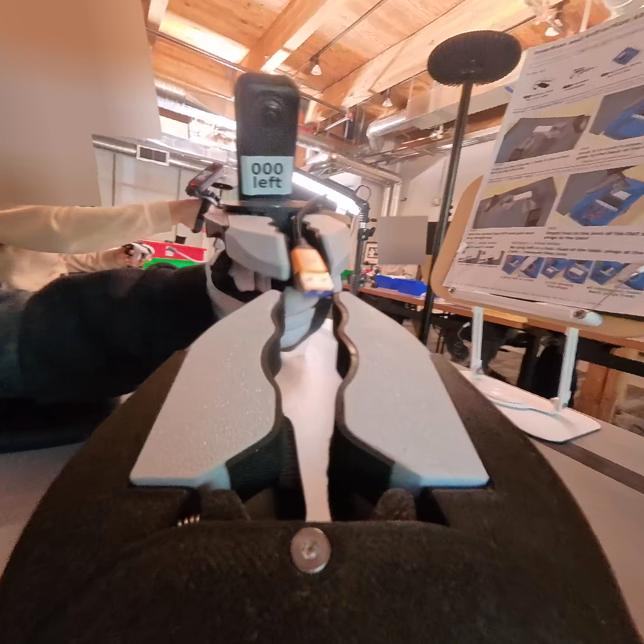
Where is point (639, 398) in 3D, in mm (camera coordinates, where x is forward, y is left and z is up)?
(3186, -2858, -696)

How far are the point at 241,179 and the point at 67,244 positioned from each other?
0.679 metres

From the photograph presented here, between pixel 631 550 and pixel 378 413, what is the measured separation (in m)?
0.330

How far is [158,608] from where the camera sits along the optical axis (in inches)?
1.72

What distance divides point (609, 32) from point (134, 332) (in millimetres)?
755

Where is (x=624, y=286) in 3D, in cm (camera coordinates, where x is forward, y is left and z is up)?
(40.9, -35.2, 4.1)

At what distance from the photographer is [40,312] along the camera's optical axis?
0.276m

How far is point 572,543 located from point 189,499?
6.5 cm

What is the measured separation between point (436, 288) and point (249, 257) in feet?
1.743

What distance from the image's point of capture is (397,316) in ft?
8.805

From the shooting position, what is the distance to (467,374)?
0.651 m

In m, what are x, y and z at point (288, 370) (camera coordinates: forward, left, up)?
(0.553, 0.058, -0.079)

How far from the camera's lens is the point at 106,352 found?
0.287 metres

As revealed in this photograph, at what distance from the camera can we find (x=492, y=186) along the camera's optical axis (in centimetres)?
59.0

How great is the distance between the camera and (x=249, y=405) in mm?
78

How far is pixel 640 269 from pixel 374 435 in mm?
478

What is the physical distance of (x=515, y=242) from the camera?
1.726 feet

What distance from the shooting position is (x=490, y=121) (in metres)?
4.805
